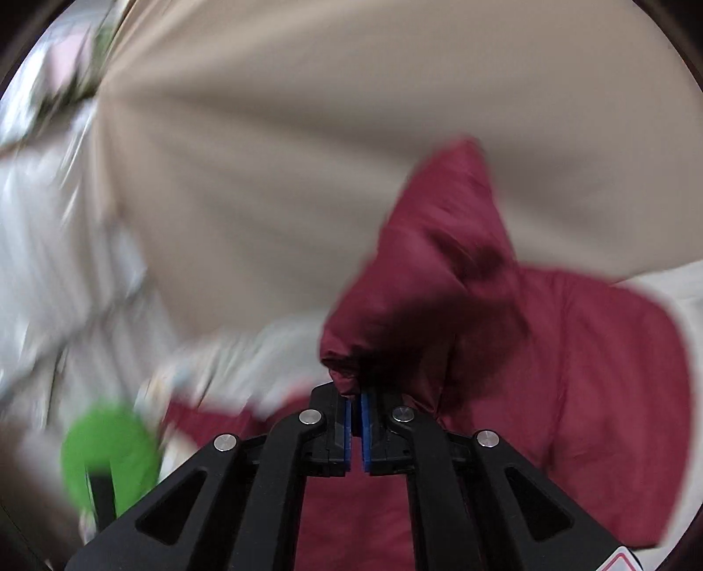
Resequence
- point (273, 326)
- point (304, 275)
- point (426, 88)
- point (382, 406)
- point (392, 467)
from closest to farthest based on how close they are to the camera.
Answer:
point (392, 467) → point (382, 406) → point (426, 88) → point (304, 275) → point (273, 326)

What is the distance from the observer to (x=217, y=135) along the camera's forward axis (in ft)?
1.103

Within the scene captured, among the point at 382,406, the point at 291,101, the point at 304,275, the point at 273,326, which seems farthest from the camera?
the point at 273,326

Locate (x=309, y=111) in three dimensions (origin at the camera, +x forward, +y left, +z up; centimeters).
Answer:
(28.9, 5.3, 23.9)

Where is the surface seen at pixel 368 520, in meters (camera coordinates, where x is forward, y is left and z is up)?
(0.227, -0.020, -0.248)

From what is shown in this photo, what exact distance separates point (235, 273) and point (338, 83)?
416mm

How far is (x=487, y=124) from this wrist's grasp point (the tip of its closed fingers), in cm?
30.2

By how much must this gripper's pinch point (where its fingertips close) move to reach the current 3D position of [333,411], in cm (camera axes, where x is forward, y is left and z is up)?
(-4.2, 0.7, -0.2)

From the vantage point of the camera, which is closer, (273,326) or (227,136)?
(227,136)

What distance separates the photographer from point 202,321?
0.714 m

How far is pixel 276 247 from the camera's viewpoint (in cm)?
46.0

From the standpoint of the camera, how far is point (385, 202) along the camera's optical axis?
346mm

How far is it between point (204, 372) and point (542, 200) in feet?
2.811

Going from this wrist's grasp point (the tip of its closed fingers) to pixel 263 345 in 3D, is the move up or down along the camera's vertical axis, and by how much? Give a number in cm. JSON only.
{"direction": "down", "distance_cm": 8.1}

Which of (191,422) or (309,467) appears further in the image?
(191,422)

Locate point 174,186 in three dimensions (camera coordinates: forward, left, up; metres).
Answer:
(0.420, 0.346, 0.216)

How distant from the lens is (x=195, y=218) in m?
0.461

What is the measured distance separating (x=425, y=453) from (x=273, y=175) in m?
0.400

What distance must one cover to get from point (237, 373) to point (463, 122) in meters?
0.699

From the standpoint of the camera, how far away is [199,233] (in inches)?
19.04

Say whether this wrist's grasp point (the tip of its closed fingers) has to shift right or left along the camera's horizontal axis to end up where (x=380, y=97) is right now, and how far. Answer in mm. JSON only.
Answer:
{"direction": "right", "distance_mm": 34}

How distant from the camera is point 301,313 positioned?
563mm

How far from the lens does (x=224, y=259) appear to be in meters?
0.513

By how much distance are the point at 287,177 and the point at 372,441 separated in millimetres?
374

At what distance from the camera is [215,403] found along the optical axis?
1.942 ft

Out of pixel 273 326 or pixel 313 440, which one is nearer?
pixel 313 440

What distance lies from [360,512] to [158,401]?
0.637 metres
